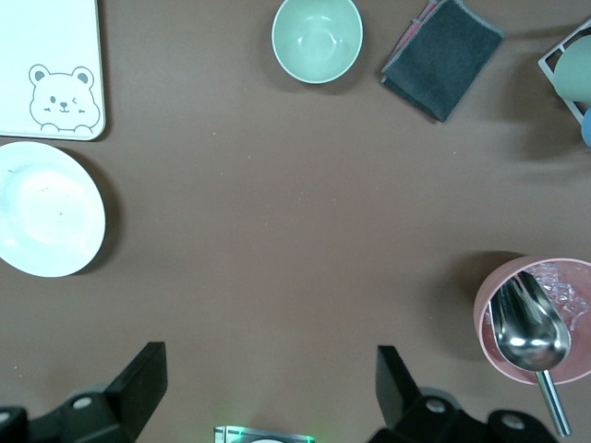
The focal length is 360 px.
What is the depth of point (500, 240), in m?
0.569
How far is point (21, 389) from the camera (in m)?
0.703
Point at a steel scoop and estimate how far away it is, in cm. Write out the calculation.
Pixel: (536, 323)
Edges: (522, 368), (569, 337)
Apparent size = √((569 − 522)² + (368 − 337)²) = 56 px
Real size ≈ 7.9 cm
Distance = focal length × real size / apparent size = 360 × 7.9 / 56 = 50.8 cm
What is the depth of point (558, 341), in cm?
51.3
